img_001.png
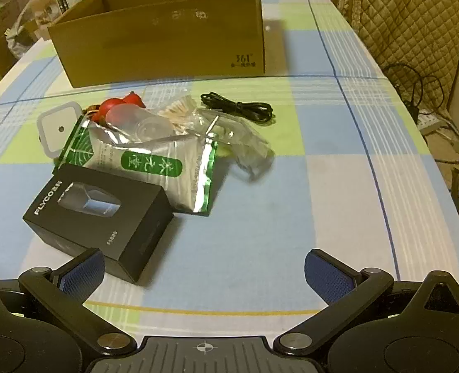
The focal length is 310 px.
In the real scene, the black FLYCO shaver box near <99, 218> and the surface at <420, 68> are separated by 94.7 cm, point to point.
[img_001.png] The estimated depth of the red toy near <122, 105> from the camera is 35.8 cm.
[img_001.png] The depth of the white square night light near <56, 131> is 34.9 cm.
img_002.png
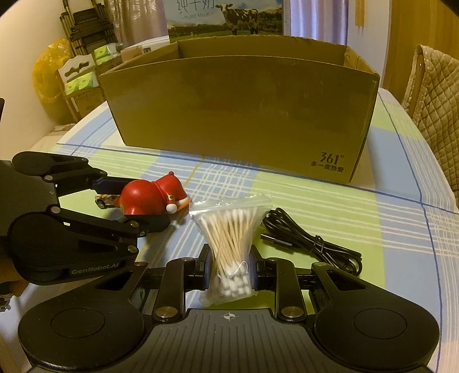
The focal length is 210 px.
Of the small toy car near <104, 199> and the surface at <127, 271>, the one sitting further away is the small toy car near <104, 199>.
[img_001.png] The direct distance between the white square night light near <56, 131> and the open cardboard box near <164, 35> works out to 20.2 cm.
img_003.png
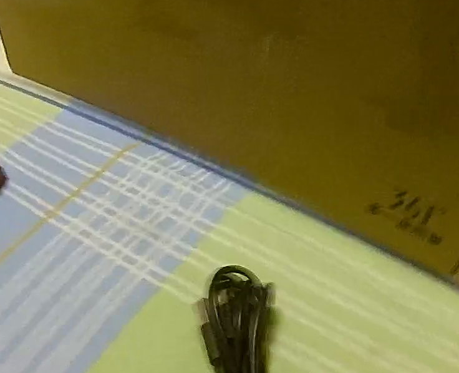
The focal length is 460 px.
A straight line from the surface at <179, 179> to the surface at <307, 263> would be 8.2 cm long.
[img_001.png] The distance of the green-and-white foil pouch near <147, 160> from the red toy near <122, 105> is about 10.6 cm.
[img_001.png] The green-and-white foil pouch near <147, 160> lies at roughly 29.9 cm from the camera.
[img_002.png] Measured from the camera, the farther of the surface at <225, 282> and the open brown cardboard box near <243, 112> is the open brown cardboard box near <243, 112>.
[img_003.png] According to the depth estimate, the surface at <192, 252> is 21.1 cm from the camera.
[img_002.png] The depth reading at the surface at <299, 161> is 22.4 cm.
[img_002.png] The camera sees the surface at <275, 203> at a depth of 21.5 cm.
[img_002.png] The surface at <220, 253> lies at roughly 13.1 cm from the camera.
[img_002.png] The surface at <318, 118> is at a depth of 17.8 cm.
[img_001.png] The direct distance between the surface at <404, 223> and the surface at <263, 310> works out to 16.1 cm.
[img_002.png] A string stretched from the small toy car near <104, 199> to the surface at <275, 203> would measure 19.1 cm.
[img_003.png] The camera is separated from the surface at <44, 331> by 17.8 cm.
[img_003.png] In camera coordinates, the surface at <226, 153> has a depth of 24.4 cm.
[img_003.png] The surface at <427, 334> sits 18.0 cm from the camera.
